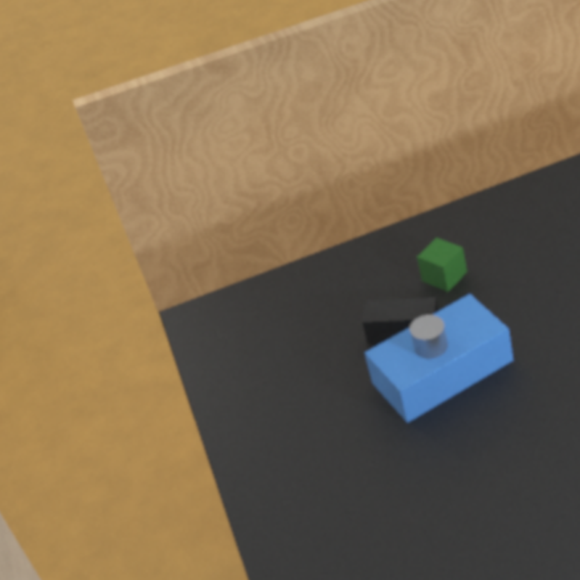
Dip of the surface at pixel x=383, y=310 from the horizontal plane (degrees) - 0°
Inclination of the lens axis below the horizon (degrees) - 40°
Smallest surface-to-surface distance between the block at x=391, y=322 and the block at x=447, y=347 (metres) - 0.005 m
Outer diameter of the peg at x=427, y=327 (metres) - 0.033 m
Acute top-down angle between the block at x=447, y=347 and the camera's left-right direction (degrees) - 28°
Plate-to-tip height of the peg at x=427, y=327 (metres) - 0.026 m
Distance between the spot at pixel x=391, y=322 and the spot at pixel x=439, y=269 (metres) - 0.090 m
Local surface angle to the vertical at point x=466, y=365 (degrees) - 0°
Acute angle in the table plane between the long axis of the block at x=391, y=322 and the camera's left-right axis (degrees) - 10°
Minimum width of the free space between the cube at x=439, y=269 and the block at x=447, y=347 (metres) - 0.062 m
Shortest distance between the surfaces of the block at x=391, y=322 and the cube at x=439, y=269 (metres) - 0.044 m
